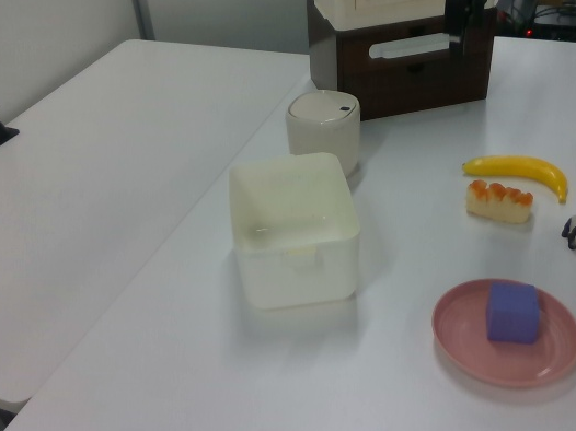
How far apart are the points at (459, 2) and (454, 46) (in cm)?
7.7
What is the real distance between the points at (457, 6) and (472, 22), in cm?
14.0
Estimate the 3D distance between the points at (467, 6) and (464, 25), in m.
0.030
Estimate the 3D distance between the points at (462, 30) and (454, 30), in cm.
1.8
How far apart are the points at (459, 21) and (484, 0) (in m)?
0.115
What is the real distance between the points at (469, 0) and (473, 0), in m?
0.007
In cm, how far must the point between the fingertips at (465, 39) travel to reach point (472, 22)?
4.5
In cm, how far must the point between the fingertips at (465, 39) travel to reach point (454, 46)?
5.9
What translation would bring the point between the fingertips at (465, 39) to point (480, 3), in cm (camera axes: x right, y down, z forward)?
2.2, -5.6, -0.1
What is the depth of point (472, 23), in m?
1.062
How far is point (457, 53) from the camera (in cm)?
99.5
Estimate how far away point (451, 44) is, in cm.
98.9
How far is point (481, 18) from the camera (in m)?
1.048
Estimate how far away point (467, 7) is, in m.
0.972
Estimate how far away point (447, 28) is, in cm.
96.0
